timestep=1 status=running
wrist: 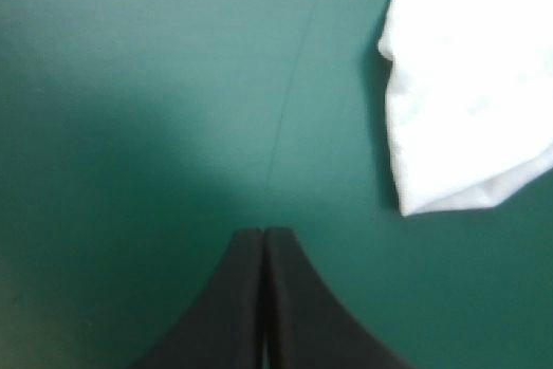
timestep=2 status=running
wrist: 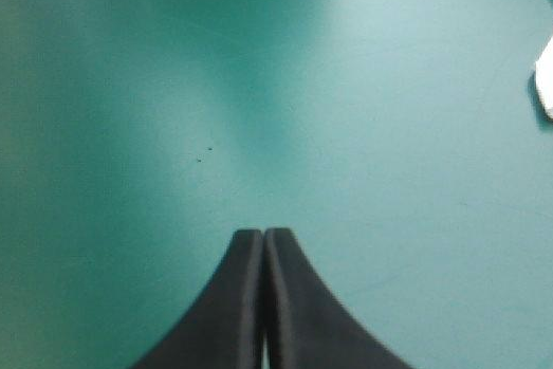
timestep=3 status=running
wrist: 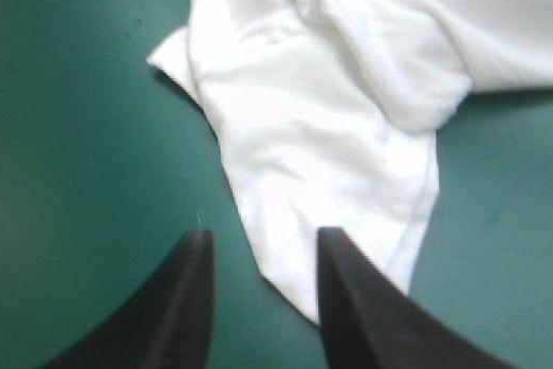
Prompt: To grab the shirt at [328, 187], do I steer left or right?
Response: Right

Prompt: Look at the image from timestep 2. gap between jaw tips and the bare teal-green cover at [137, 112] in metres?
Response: Roughly 0.327 m

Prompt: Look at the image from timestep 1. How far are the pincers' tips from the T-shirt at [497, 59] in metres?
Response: Roughly 0.111 m

